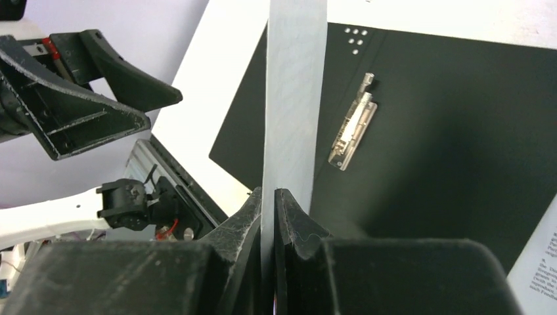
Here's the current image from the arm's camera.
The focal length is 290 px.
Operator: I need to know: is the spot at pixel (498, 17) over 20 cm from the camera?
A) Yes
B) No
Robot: A
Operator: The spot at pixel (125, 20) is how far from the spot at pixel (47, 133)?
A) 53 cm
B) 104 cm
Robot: A
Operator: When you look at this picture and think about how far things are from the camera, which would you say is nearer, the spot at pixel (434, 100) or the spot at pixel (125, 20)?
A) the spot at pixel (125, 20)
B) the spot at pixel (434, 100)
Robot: B
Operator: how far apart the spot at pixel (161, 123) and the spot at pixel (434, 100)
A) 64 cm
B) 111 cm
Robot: A
